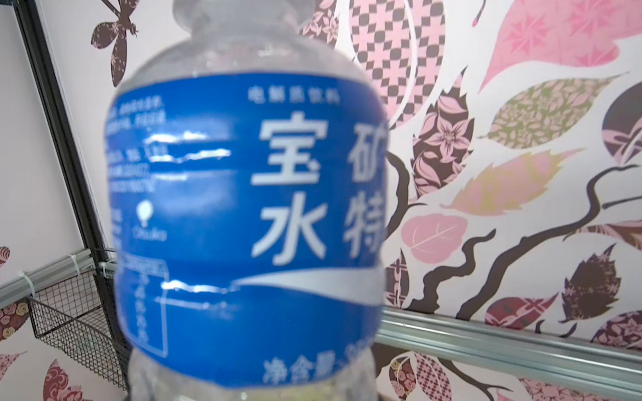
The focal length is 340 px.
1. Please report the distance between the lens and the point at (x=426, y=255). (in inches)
roughly 16.1 inches
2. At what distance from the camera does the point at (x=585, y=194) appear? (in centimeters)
roughly 33.7 centimeters
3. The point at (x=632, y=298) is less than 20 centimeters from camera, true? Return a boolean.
false
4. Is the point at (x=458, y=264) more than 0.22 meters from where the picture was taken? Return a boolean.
true
